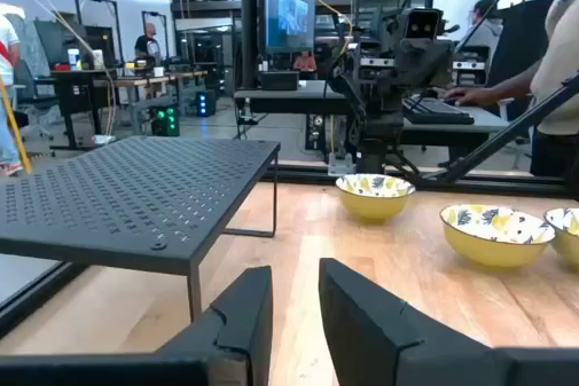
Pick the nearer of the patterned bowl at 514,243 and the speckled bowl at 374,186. The patterned bowl
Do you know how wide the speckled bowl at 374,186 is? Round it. 10 centimeters
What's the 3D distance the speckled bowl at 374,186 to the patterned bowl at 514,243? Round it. 25 centimeters
